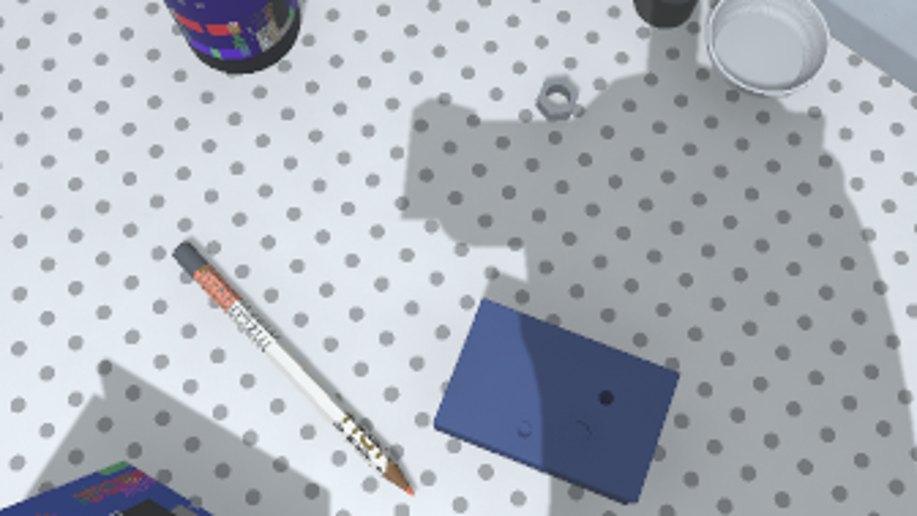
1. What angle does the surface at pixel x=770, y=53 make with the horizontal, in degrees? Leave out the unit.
0
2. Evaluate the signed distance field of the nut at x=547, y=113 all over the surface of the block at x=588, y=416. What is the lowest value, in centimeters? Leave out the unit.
9.1
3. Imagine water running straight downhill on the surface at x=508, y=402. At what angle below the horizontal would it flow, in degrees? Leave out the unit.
0
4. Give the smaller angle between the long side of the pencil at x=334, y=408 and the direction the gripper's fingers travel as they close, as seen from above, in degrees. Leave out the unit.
44
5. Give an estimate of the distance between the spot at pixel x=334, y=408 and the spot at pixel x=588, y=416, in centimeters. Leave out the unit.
10.0
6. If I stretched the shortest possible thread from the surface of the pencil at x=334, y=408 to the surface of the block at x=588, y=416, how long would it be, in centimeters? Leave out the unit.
1.9
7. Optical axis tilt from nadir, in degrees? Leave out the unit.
15
